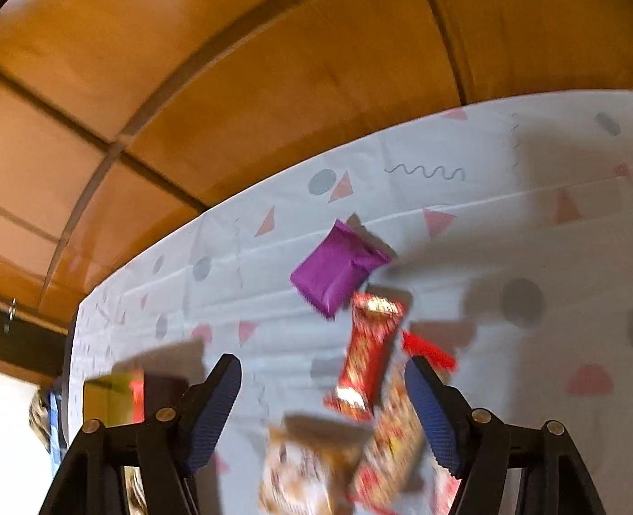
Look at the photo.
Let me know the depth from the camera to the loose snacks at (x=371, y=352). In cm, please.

The loose snacks at (x=371, y=352) sit 15.7 centimetres from the camera.

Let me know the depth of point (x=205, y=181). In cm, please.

Point (x=205, y=181) sits 35.0 centimetres from the camera.

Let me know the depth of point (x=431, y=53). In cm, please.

Point (x=431, y=53) sits 19.3 centimetres from the camera.

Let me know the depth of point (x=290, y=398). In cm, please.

Point (x=290, y=398) sits 18.1 centimetres from the camera.

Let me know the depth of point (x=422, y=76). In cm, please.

Point (x=422, y=76) sits 21.6 centimetres from the camera.

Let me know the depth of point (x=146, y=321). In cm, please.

Point (x=146, y=321) sits 33.1 centimetres from the camera.

